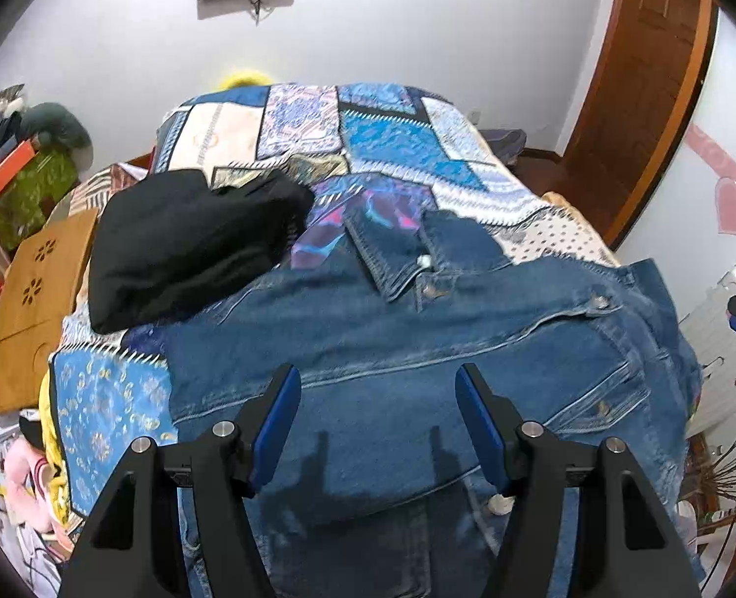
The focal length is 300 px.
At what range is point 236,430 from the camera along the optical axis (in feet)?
0.238

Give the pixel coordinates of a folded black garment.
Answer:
(191, 242)

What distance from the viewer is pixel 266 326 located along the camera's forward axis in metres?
0.255

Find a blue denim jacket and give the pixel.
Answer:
[427, 350]

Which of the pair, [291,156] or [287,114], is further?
[287,114]

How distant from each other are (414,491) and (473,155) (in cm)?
65.3

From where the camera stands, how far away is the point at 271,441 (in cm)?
8.0

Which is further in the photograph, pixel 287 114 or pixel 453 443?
pixel 287 114

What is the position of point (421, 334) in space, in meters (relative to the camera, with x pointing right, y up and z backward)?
(0.046, -0.031, -0.256)

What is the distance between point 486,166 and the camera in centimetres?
57.3

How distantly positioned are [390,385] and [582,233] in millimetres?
361

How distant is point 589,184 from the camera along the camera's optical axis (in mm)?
1529

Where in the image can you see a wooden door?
[639, 99]

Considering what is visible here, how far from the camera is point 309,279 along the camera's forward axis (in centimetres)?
27.8

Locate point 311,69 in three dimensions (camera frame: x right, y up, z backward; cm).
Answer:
(-26.8, 104.6, -107.1)

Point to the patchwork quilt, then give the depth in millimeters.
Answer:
(393, 138), 571 millimeters

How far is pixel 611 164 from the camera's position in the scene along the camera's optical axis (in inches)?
51.25

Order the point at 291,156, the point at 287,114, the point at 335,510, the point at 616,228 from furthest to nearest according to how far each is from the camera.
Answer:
the point at 616,228 > the point at 287,114 > the point at 291,156 > the point at 335,510

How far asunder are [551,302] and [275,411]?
0.281m

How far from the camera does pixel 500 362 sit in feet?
0.769

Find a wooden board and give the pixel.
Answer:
(33, 291)

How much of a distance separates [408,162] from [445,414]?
0.455 meters
